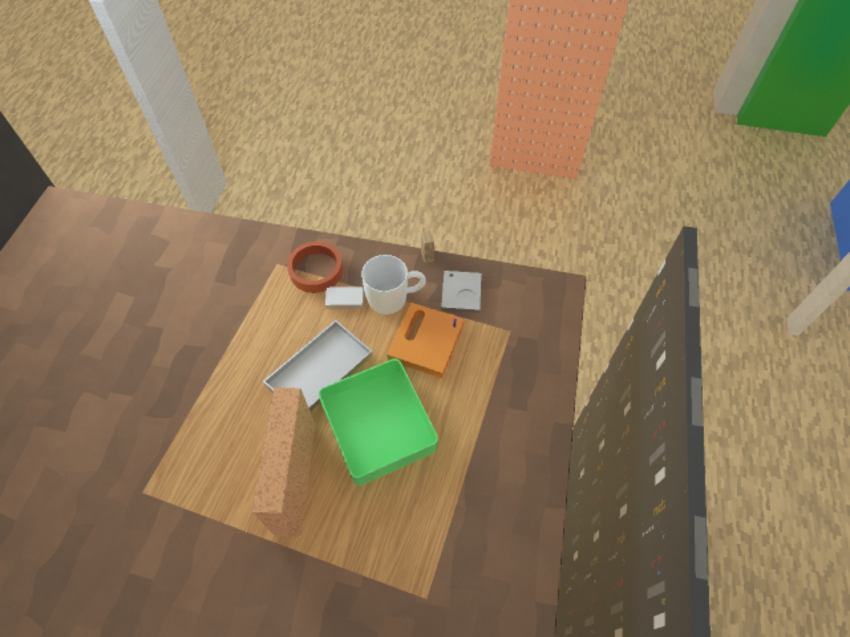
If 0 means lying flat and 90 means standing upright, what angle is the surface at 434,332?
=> Approx. 0 deg.
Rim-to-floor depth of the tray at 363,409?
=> Approx. 1.4 in.
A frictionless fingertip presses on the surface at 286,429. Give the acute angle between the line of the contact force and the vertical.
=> Approx. 1 deg.
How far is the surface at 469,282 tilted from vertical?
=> Approx. 90 deg.
